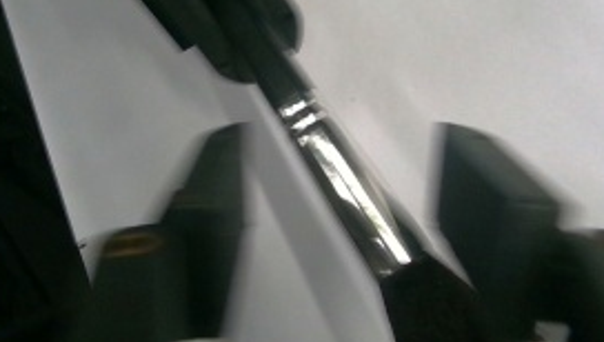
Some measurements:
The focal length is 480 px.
is the surface at (169, 14) closer than 10 inches to the camera
Yes or no?

yes

If you measured straight from the surface at (280, 334) to the surface at (278, 269) with a ruler, what would you get in inches?

0.9

Could you check if the surface at (280, 334) is closer to the camera than 3 inches? Yes or no?

no

Range to the surface at (105, 87) in inches?

7.6

Tell me how far it is between the surface at (69, 176) and the surface at (105, 87). I need it in inches.

1.5

What's the camera depth reading for the surface at (418, 209) in inches?

6.7

Depth estimate for the surface at (278, 269), please. I need it in inches.

6.9

What's the z-distance of the surface at (571, 52) from the camera in inches?

6.7

